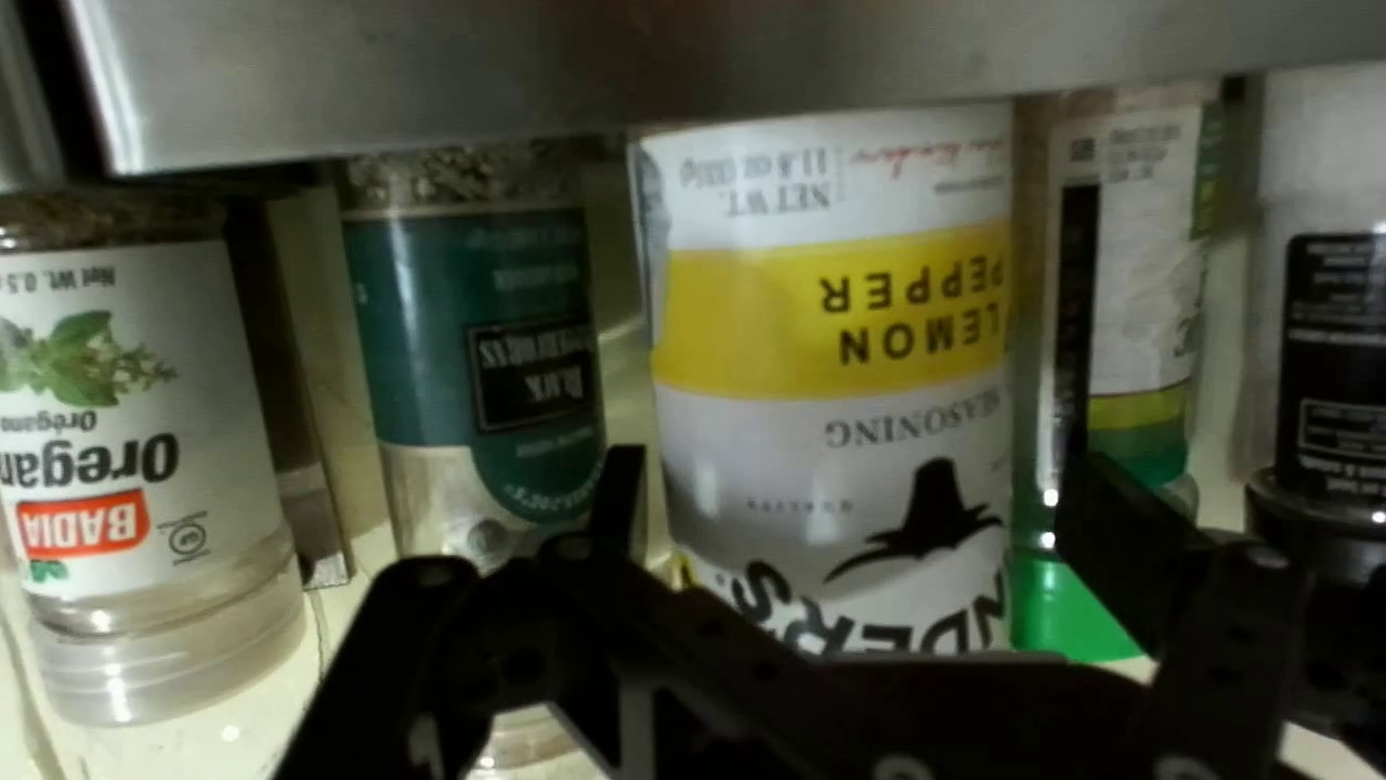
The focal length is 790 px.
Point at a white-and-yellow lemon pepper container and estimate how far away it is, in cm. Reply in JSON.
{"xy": [834, 314], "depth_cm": 11.8}
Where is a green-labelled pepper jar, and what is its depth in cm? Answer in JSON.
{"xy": [474, 356], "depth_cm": 13.0}
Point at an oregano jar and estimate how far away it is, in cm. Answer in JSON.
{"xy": [141, 433], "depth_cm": 13.5}
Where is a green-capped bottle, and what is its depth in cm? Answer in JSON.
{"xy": [1137, 356], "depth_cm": 15.7}
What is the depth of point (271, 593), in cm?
15.8
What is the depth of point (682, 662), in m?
0.09
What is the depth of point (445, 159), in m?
0.12
